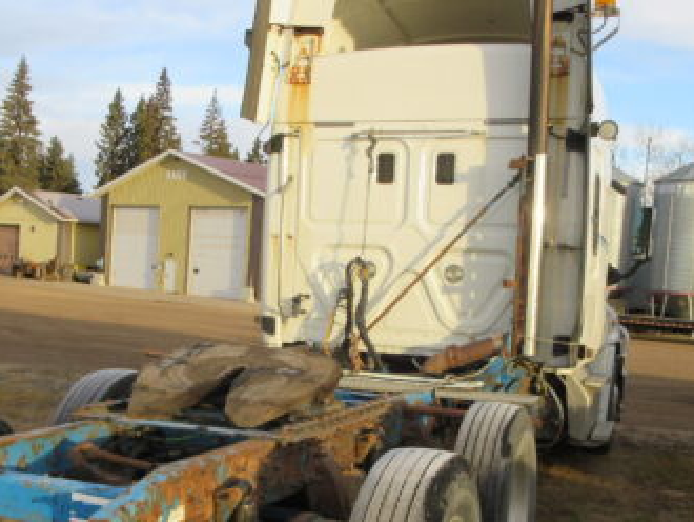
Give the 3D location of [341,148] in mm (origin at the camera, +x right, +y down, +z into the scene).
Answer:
(-42, -842, 7166)

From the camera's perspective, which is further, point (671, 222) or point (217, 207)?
point (217, 207)

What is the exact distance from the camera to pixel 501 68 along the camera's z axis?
6811 millimetres

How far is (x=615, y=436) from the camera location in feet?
33.3

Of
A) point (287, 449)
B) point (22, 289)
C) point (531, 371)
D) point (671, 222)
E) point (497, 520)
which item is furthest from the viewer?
point (22, 289)

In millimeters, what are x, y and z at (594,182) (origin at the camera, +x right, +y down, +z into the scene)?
(1724, -544, 6664)

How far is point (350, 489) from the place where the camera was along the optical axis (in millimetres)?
4038

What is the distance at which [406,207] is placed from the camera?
7.04 m

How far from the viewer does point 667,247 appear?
24002 mm

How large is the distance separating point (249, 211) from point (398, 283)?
98.4ft

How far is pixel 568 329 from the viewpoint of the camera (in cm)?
664

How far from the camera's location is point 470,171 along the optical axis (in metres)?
6.86

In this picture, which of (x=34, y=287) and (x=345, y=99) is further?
(x=34, y=287)

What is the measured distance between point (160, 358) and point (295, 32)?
11.2 feet

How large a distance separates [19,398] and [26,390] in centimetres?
71

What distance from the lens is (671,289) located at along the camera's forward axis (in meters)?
23.9

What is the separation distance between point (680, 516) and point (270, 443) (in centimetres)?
447

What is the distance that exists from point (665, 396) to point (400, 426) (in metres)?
10.2

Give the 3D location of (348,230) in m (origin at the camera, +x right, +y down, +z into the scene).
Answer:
(0.01, -0.23, 7.14)

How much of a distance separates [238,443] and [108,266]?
1495 inches

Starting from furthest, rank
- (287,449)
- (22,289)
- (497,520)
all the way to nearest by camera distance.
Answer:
(22,289)
(497,520)
(287,449)

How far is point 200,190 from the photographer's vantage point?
3755cm
